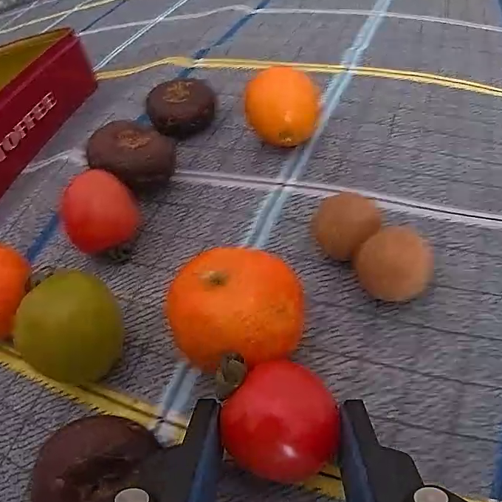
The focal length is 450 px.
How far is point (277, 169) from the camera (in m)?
0.199
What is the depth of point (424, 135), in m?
0.200
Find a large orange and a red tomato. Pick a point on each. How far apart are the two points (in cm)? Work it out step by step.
Large orange: at (233, 300), depth ≈ 12.1 cm
Red tomato: at (278, 427), depth ≈ 10.3 cm
Gap in the image plane ≈ 3.2 cm
Depth gap = 12.1 - 10.3 = 1.8 cm
Distance = sqrt(gap in the image plane^2 + depth gap^2) = sqrt(3.2^2 + 1.8^2) = 3.7 cm
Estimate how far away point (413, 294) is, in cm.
14.0
